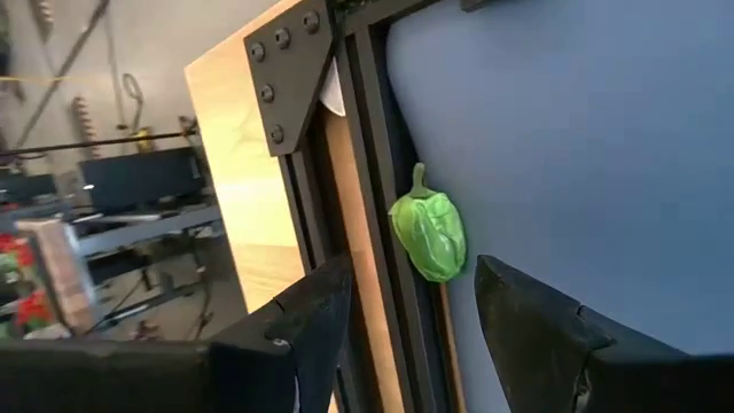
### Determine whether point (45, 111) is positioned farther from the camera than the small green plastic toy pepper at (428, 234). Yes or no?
yes

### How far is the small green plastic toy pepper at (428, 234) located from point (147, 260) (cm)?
263.7cm

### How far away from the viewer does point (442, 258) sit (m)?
0.139m

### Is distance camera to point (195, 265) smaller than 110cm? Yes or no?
no

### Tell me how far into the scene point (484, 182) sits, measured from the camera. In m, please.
0.133m

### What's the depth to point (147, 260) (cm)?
233.0cm

